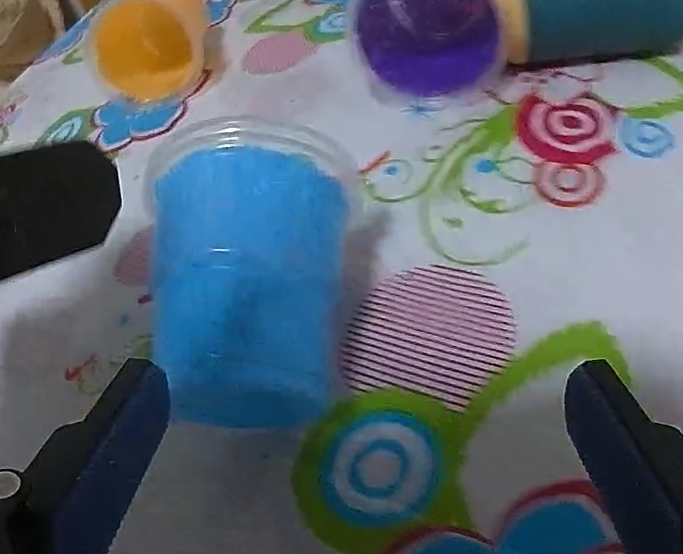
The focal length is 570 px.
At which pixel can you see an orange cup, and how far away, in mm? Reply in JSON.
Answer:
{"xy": [149, 44], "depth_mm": 362}

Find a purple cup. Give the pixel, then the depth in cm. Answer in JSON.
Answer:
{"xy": [428, 26], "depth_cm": 29.1}

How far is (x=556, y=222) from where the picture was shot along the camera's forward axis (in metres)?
0.209

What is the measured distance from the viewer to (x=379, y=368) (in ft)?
0.624

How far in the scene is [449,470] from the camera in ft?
0.532

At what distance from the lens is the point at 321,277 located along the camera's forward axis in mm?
169

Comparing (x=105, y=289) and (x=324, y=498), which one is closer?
(x=324, y=498)

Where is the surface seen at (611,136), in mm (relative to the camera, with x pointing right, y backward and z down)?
(121, -230, -61)

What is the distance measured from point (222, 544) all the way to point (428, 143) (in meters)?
0.189

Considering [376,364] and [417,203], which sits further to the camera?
[417,203]

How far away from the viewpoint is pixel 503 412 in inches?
6.65

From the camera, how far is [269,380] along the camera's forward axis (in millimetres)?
148

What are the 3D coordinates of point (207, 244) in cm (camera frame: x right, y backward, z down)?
(-3.7, -15.6, -0.9)

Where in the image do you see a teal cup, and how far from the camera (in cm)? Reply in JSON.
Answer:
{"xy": [598, 3], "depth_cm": 23.5}

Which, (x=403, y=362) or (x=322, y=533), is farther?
(x=403, y=362)

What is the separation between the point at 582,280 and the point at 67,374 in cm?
20.7

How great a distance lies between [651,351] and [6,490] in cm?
17.8

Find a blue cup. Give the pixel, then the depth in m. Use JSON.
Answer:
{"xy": [246, 271], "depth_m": 0.155}

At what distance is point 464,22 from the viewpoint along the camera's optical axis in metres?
0.275

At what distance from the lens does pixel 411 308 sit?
0.202 meters

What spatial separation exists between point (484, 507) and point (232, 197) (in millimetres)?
115
